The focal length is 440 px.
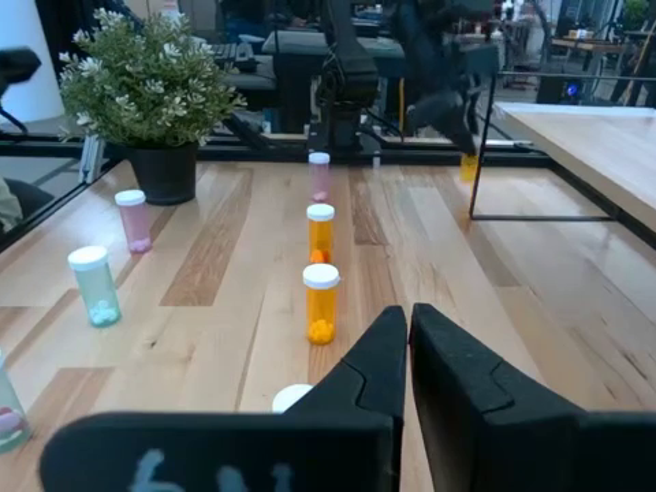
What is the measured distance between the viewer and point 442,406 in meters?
0.073

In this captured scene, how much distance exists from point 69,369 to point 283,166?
474mm

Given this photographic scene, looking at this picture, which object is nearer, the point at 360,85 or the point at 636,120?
the point at 636,120

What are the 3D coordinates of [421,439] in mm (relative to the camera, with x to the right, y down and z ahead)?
(59, 122, 274)

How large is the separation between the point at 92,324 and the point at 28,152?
52.2 centimetres

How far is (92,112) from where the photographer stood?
50.2 cm

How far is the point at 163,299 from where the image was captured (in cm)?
40.8

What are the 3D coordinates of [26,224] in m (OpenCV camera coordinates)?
(-0.341, -0.024, 0.534)

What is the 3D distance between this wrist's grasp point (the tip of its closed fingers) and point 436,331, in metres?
0.022

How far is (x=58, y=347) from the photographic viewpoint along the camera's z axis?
1.160ft

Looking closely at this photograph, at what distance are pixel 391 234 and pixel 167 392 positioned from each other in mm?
304

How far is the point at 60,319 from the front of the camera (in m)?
0.383

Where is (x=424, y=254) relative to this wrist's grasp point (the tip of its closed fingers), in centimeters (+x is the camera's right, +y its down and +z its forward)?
(8.6, -0.9, 37.4)

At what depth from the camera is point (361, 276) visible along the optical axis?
44.2cm

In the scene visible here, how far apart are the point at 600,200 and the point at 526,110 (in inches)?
10.00

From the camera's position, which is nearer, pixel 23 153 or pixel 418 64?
pixel 418 64

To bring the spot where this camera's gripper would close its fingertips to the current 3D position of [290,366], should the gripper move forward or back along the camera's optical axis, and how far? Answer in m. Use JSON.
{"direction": "forward", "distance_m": 0.226}

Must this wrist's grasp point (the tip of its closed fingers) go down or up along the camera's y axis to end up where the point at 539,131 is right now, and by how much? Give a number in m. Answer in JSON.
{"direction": "up", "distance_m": 0.120}

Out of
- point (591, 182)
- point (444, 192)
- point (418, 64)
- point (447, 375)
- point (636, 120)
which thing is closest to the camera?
point (447, 375)

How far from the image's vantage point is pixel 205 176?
68.7 centimetres

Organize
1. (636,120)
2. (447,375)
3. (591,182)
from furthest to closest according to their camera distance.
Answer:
(636,120)
(591,182)
(447,375)

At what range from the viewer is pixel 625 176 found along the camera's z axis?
0.274m

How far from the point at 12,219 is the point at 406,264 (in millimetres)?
454

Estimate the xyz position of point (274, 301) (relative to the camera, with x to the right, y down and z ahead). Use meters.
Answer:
(-0.047, 0.050, 0.405)

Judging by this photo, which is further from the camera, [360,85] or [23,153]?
[23,153]

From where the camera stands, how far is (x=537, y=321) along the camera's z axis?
376mm

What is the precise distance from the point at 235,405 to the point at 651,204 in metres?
0.285
